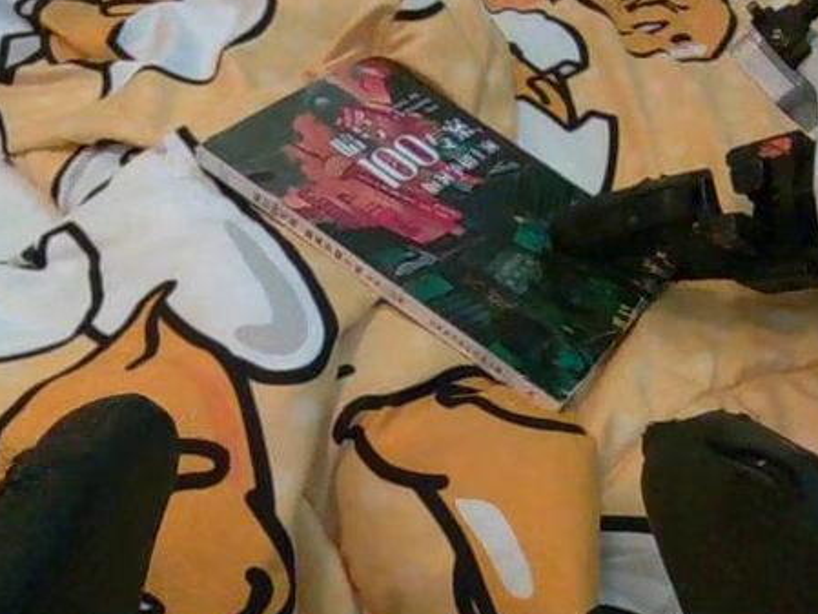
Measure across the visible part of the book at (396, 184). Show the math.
Physical span ~ 19.9 cm
Edge pixels: (277, 101), (618, 339)
Apparent span = sqrt((618 - 277)**2 + (339 - 101)**2) = 416 px
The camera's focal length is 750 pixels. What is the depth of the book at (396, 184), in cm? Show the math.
Depth = focal length * physical span / apparent span = 750 * 19.9 / 416 = 35.9 cm
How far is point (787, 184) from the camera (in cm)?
28.3
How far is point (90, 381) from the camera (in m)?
0.283
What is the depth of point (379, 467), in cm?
27.0
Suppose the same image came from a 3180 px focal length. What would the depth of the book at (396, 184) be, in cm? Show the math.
Depth = focal length * physical span / apparent span = 3180 * 19.9 / 416 = 152.1 cm
